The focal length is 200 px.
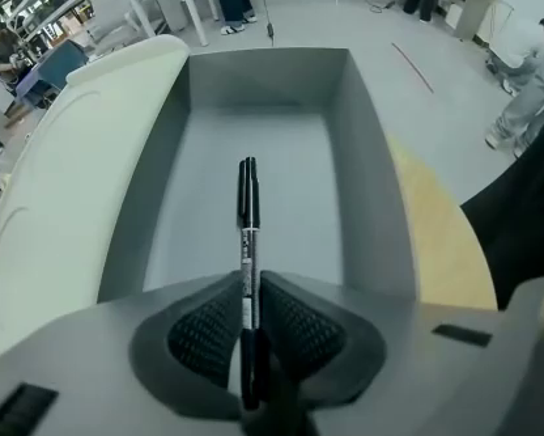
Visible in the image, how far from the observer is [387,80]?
1.10 m

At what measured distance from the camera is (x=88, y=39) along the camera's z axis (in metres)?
1.03

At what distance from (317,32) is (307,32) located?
87 mm

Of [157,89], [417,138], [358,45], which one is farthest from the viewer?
[358,45]

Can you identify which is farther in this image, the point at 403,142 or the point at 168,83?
the point at 403,142

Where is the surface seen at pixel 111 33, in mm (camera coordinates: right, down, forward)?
(-1569, -1746, 1010)

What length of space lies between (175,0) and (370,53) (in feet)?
7.48

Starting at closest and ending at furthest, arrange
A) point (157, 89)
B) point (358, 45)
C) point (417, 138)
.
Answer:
point (157, 89), point (417, 138), point (358, 45)

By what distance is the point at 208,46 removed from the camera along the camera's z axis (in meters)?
1.36

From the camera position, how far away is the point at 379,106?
1.04 meters

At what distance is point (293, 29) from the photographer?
1344 mm

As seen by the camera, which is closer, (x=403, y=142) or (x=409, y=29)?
(x=403, y=142)

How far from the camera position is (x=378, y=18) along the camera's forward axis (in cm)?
135.3

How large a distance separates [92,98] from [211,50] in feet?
6.39

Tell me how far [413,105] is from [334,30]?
1.09 metres

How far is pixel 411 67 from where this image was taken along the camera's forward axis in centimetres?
112.4

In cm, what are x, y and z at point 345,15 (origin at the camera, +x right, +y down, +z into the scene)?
(89.8, -211.7, 139.6)

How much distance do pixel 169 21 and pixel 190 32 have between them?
0.39 m

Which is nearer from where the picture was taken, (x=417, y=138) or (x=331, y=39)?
(x=417, y=138)

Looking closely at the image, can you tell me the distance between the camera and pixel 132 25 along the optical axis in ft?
3.17

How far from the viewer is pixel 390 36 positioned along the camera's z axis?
4.105ft

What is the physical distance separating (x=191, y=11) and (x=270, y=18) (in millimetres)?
892

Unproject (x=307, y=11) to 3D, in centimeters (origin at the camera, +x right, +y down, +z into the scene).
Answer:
(48.8, -224.6, 145.3)
